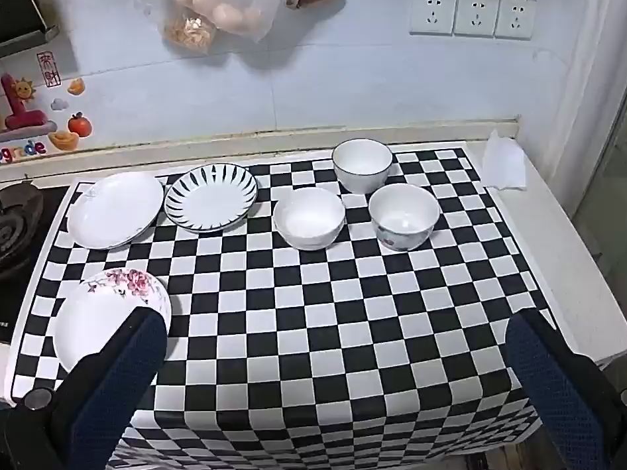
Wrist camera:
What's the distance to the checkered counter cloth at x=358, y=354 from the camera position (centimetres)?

51.9

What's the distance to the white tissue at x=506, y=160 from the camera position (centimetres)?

78.2

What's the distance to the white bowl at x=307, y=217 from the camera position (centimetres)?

68.5

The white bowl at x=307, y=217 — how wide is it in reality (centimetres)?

11.6

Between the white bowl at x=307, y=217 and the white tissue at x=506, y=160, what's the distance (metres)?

0.418

